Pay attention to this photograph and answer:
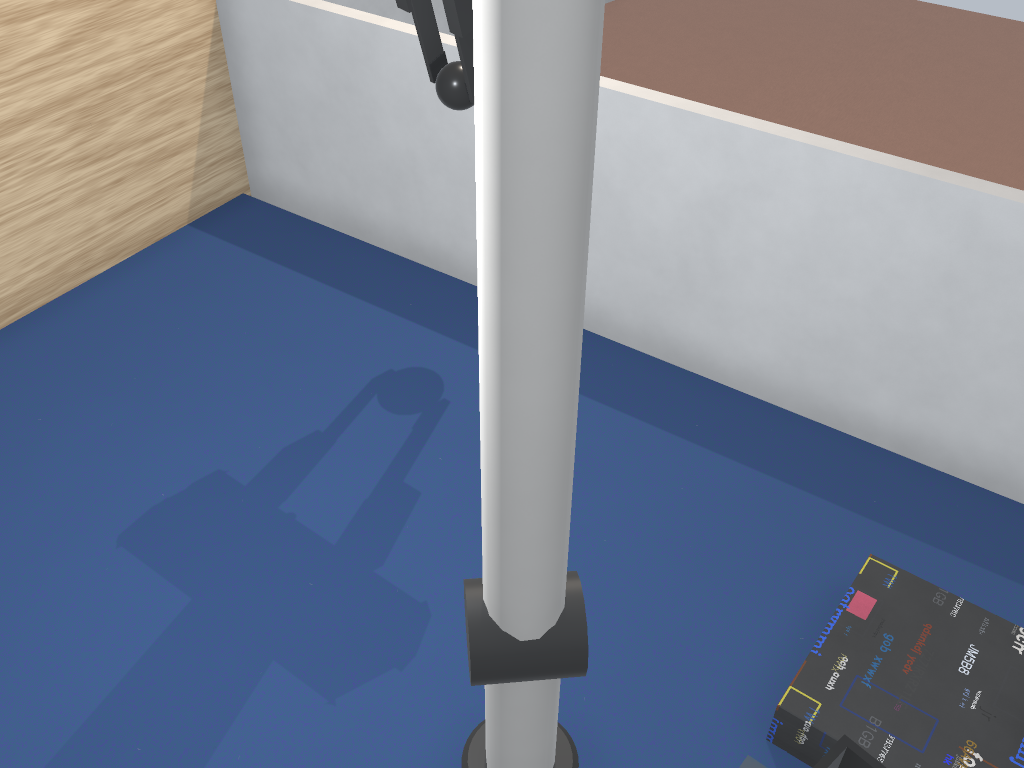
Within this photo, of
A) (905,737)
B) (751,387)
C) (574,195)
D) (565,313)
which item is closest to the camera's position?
(574,195)

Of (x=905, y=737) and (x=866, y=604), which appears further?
(x=866, y=604)

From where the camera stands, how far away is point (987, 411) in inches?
33.19

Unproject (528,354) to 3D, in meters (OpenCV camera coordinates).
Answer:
(0.007, -0.012, 0.392)

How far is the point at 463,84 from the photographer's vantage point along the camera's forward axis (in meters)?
0.877

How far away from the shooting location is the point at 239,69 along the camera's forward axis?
3.771 feet

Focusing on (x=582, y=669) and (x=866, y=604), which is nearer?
(x=582, y=669)

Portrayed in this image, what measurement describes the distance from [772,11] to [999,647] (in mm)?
4122

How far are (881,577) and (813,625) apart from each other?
0.063m

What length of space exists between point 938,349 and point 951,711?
1.039 feet

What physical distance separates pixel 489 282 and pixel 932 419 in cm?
63.0

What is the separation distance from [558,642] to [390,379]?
0.494 meters

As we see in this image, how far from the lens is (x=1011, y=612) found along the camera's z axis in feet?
2.496

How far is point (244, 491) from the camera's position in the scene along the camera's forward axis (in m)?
0.851

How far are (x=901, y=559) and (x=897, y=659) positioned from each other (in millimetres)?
141

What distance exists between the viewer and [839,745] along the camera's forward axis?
0.544 metres

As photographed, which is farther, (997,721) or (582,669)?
(997,721)

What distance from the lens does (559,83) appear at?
1.056 feet

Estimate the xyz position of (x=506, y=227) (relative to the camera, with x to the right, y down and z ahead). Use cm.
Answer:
(-0.2, -5.6, 35.8)

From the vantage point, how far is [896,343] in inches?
33.75

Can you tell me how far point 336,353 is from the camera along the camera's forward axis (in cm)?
99.6

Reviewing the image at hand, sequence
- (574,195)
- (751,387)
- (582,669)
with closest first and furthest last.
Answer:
(574,195)
(582,669)
(751,387)

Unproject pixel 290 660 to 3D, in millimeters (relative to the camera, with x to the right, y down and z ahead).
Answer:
(-161, 201, 723)
